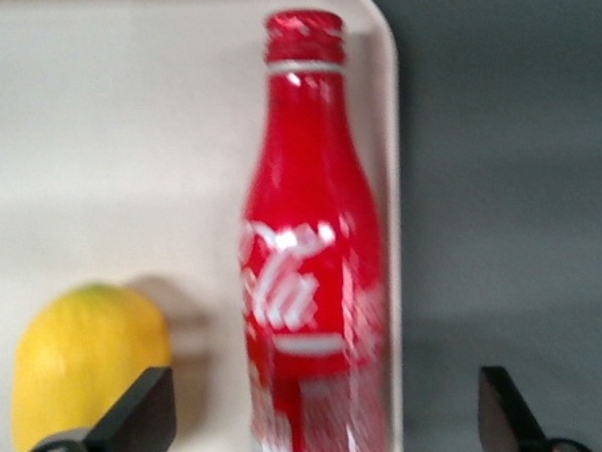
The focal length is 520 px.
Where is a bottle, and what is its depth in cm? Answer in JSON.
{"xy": [310, 239], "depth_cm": 16.5}
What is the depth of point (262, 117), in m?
0.216
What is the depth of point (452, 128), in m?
0.217
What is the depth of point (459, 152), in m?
0.219
